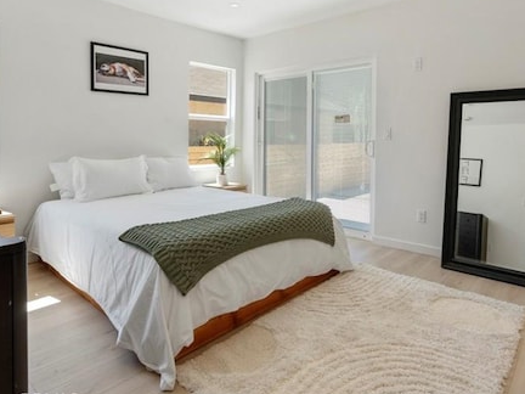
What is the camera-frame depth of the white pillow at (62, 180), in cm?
326.2
